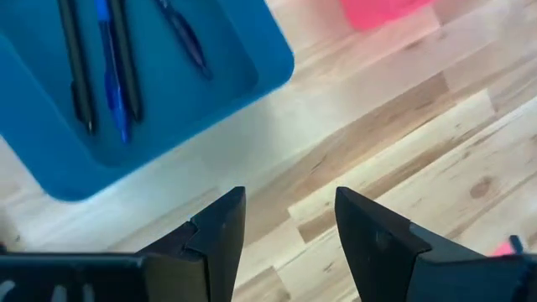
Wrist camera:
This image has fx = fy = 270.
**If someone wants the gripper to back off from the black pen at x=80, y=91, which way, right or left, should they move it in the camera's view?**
right

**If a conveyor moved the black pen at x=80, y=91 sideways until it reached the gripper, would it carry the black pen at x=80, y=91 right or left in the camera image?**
right

